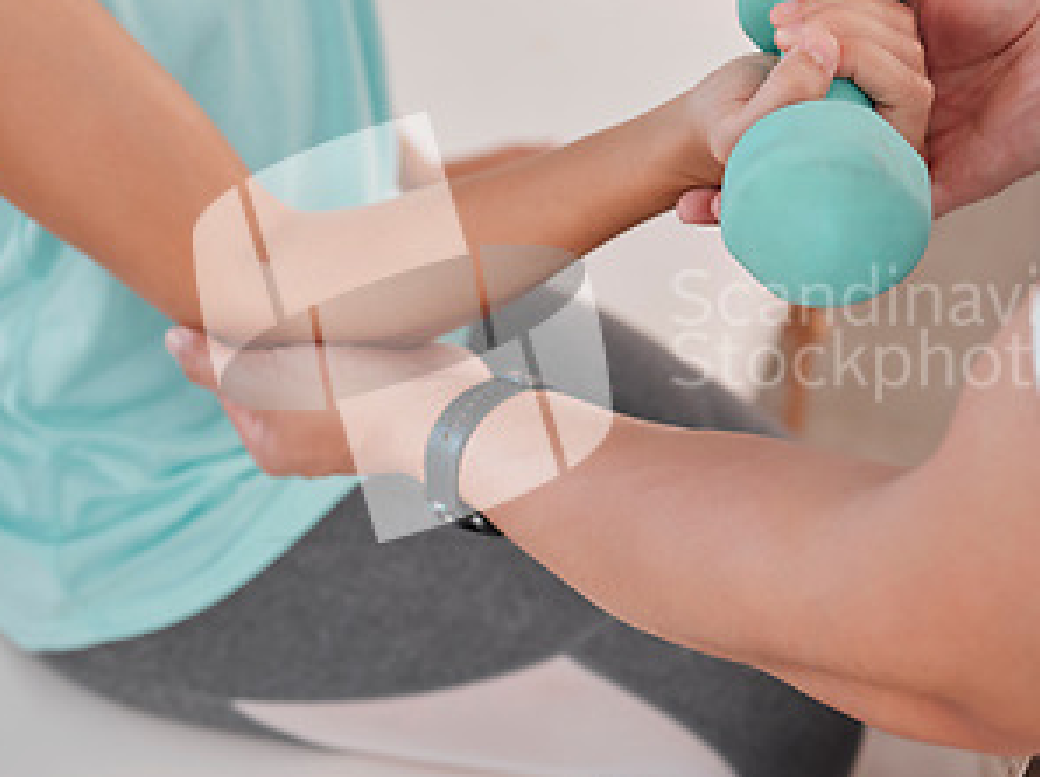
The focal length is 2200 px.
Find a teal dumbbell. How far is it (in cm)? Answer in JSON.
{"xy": [821, 155], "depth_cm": 73.8}
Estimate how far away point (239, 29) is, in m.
1.134
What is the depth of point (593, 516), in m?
0.849
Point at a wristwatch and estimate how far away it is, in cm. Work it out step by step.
Position in the image: (456, 442)
Endpoints: (442, 519), (495, 376)
Size in the image = sqrt((495 - 442)^2 + (519 - 376)^2) = 153 px
Physical size: about 6.3 cm
Distance = focal length * physical size / size in the image = 2200 * 6.3 / 153 = 90.6 cm
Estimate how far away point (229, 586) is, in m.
1.138
